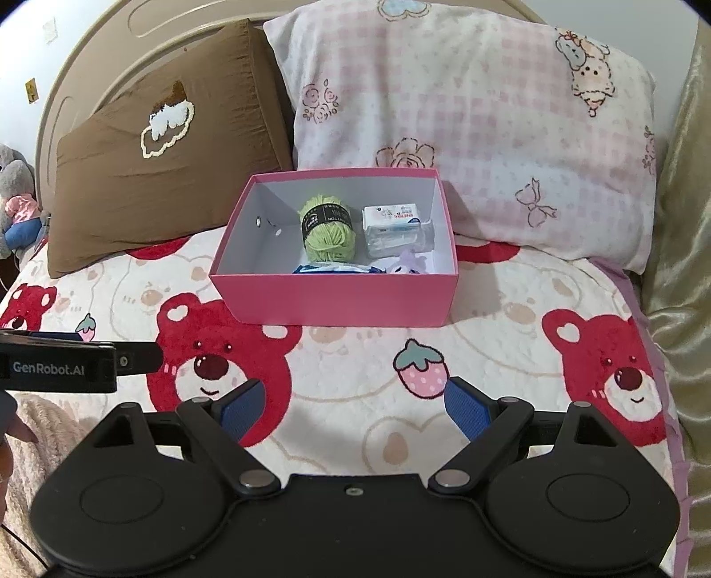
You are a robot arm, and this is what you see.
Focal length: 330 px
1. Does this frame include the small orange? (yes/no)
No
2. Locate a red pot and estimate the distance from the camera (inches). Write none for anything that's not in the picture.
none
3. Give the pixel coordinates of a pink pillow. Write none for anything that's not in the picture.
467,110
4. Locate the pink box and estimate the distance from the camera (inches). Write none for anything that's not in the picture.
337,300, 15.3in
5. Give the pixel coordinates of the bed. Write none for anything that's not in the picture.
356,383
